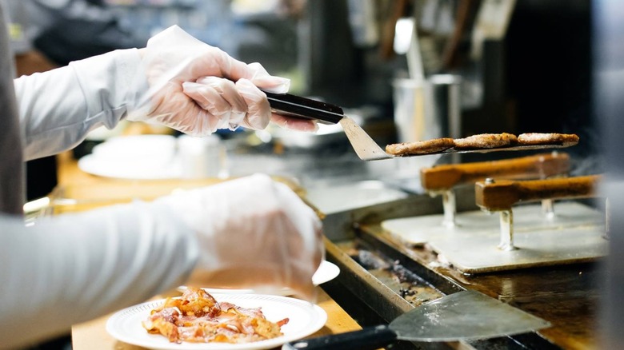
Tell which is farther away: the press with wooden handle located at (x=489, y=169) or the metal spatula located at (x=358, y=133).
Probably the press with wooden handle.
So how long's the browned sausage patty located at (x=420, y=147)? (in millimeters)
That's around 68 millimeters.
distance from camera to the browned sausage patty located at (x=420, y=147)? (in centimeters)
Roughly 106.4 centimeters.
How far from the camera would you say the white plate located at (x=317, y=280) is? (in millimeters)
1074 millimeters.
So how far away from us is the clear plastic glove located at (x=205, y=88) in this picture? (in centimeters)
The depth is 108.9 centimeters.
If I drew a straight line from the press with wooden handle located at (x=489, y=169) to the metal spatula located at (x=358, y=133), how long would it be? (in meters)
Approximately 0.244 meters.
